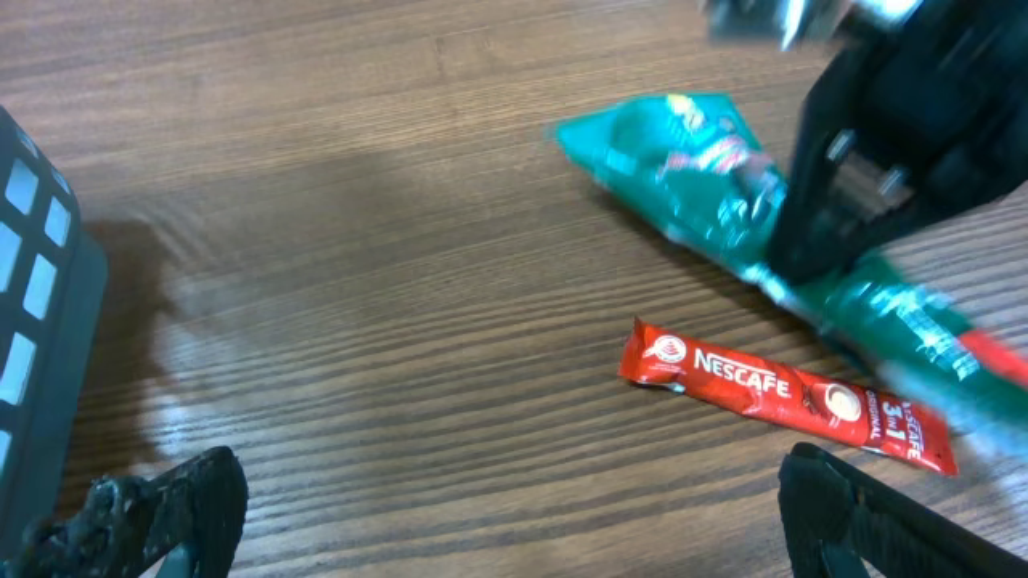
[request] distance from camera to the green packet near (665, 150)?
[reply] 27.7 cm from the camera.
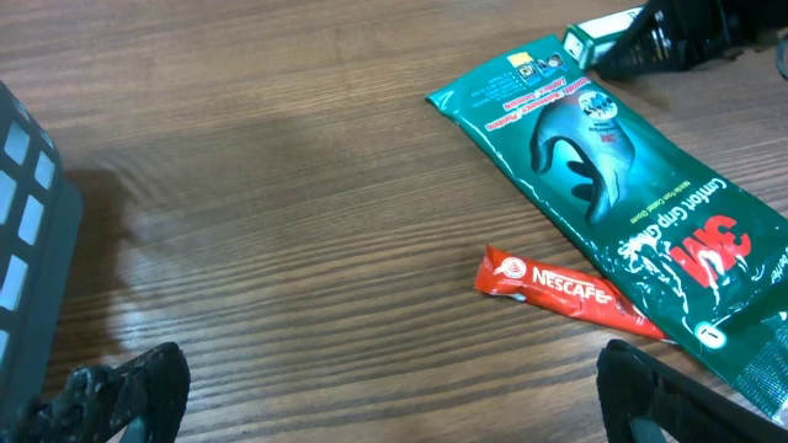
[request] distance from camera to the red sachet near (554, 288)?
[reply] 24.4 cm from the camera.
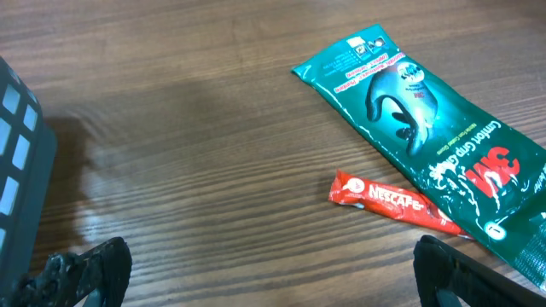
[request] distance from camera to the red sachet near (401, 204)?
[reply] 24.5 cm from the camera.
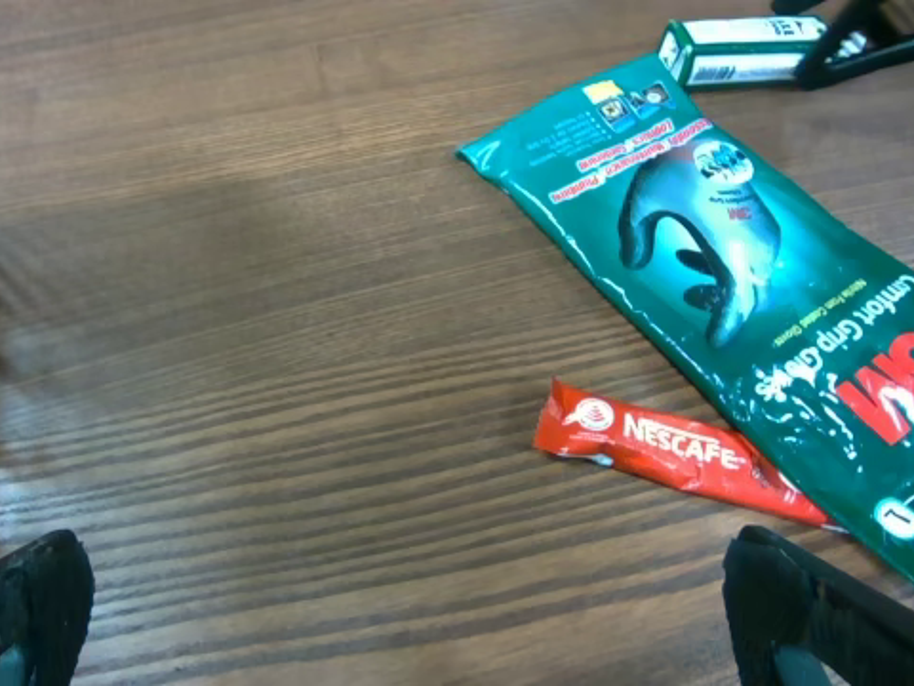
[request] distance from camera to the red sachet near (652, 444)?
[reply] 24.4 cm from the camera.
